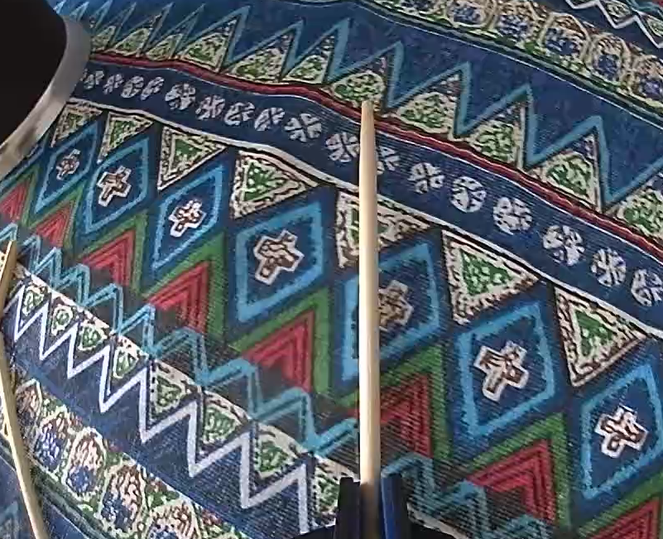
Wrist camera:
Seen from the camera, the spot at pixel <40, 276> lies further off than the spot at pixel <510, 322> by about 4 cm.
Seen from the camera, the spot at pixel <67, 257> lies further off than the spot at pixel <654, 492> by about 6 cm.
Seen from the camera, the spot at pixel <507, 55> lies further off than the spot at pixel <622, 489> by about 6 cm.
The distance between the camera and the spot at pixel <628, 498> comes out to 11 cm.
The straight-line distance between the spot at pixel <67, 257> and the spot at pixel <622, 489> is 19 cm.
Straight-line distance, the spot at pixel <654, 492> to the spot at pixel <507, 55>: 15 cm.
